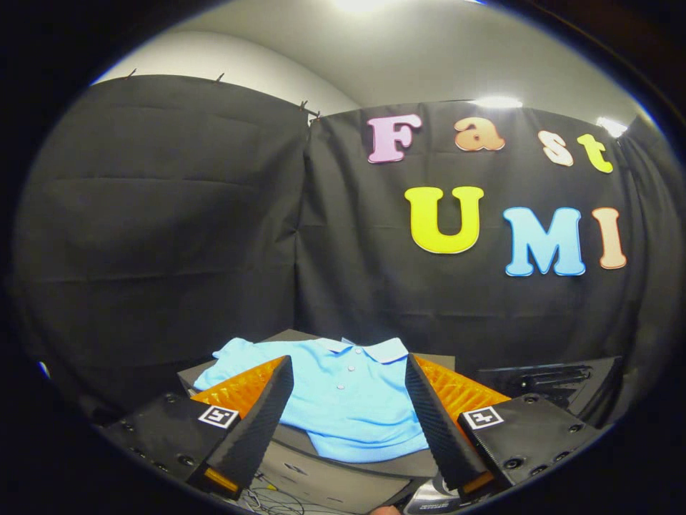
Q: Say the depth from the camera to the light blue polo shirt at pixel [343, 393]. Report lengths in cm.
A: 24.5
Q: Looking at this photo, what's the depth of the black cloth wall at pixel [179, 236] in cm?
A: 61.8
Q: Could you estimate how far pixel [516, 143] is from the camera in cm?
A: 70.6
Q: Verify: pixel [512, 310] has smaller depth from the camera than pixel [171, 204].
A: No
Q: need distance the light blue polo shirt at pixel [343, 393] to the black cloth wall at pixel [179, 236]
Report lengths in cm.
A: 70.3
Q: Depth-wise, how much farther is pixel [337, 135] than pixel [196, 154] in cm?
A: 41.6
